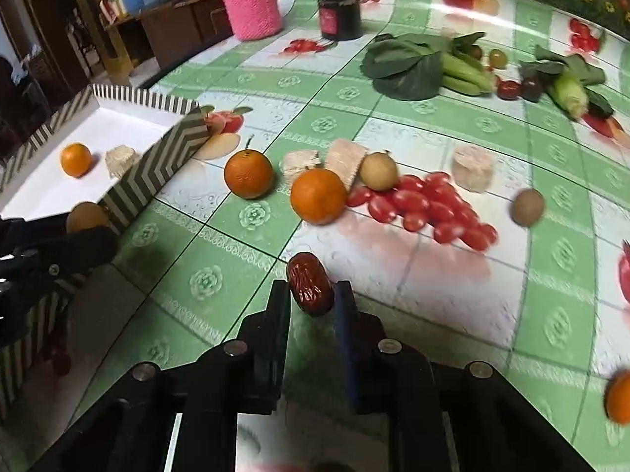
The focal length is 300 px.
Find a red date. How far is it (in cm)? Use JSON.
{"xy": [310, 281], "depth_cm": 11.7}
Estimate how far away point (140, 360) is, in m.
0.133
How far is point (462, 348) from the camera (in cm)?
12.1
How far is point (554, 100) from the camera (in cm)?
23.3
